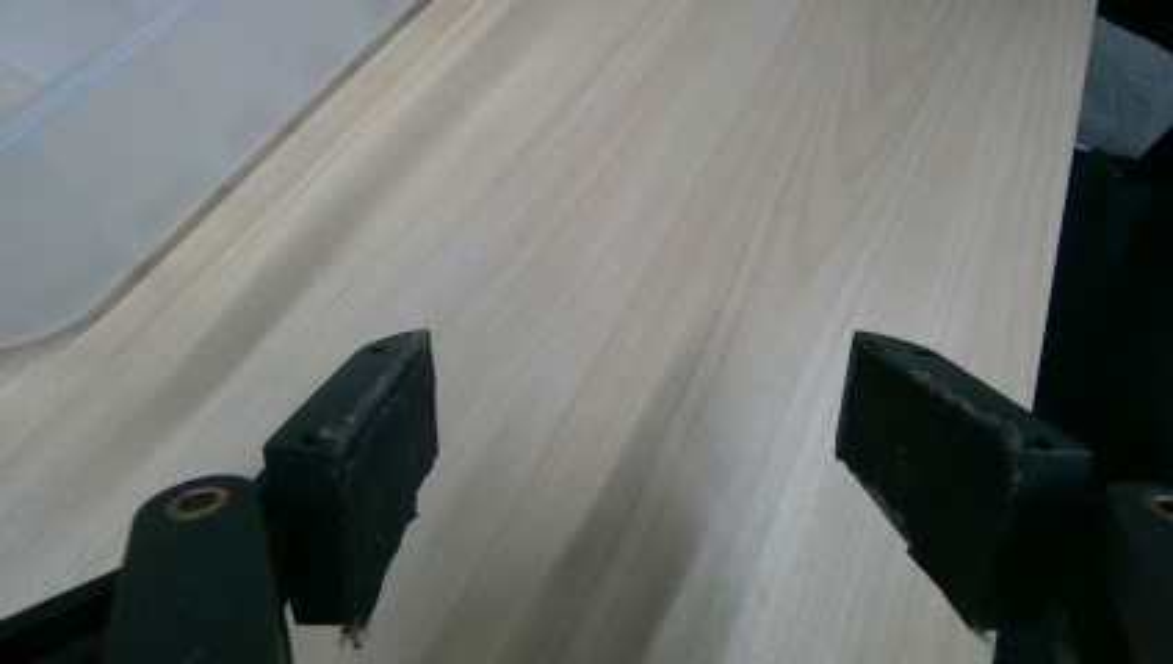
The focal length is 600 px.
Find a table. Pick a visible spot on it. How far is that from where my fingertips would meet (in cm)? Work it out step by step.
Where the fingertips would meet: pixel (637, 372), depth ≈ 11.4 cm
Table: pixel (665, 208), depth ≈ 16.5 cm
Forward = object depth − fingertip depth = 16.5 − 11.4 = 5.1 cm
Right of the fingertips ≈ 1.2 cm
Down from the fingertips ≈ -4.1 cm
Distance = √(forward² + right² + down²) = √(5.1² + 1.2² + (-4.1)²) = 6.7 cm
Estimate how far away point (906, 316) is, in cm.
16.5
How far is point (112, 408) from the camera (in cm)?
12.2
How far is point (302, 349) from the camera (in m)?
0.13
